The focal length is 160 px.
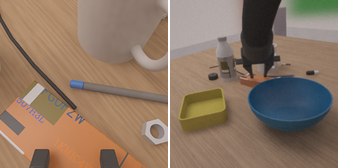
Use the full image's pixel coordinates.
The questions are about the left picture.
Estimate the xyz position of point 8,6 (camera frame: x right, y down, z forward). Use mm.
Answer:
(-97, -99, 204)

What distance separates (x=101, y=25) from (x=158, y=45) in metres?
0.092

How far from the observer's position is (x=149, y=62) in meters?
0.140

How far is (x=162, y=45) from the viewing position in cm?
18.8

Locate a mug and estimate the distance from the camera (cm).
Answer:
(131, 24), 12.2 cm

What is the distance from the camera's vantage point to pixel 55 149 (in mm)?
120

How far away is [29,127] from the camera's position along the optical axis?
0.125m

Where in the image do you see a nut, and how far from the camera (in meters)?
(161, 129), 0.148 meters

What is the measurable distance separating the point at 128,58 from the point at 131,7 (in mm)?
70

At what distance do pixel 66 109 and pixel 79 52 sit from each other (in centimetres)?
7.5

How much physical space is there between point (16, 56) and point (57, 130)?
0.329 feet

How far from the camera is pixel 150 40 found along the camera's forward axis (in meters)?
0.191

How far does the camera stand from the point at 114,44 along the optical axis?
0.482ft

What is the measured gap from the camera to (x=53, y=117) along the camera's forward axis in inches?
5.04

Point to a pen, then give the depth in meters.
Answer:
[138,94], 0.157 meters

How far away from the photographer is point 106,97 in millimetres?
163

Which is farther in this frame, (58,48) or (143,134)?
(58,48)

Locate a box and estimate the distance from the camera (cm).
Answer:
(60, 136), 12.3 cm

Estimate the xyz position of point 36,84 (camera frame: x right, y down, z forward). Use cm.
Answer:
(-4.1, 0.0, 13.8)
